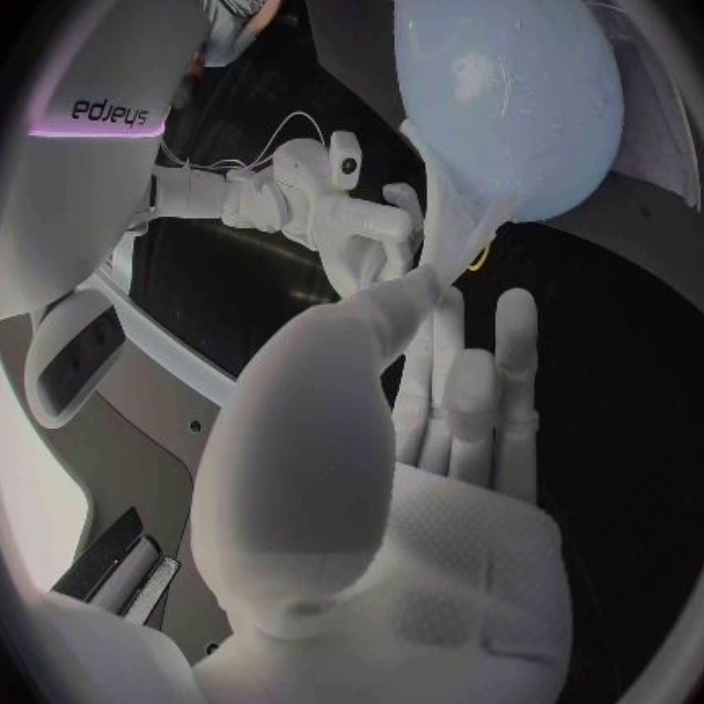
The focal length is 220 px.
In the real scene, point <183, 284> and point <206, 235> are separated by 12.8 inches, point to point.
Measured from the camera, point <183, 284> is 45.4 inches away.
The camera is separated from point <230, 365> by 57.4 inches.
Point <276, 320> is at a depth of 50.9 inches.
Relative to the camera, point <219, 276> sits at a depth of 45.4 inches.
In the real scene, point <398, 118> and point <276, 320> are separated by 42.4 inches, point to point.
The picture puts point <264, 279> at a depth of 46.3 inches.
